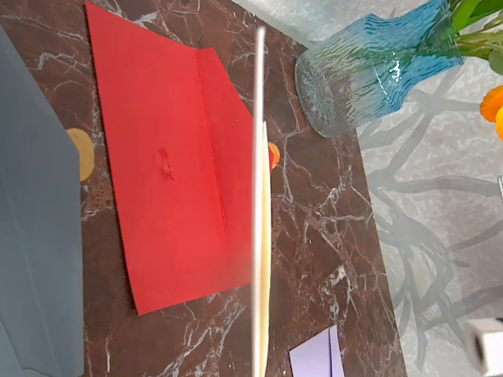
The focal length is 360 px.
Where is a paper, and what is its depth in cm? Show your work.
Pixel: (175, 114)
Edge pixels: (164, 38), (205, 295)
Apparent size = sqrt((205 - 164)^2 + (295 - 38)^2) = 260 px
True size: about 21.8 cm
Distance = focal length * true size / apparent size = 360 * 21.8 / 260 = 30.2 cm
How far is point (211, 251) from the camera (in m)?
0.324
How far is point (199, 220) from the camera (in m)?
0.319
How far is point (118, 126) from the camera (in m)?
0.271
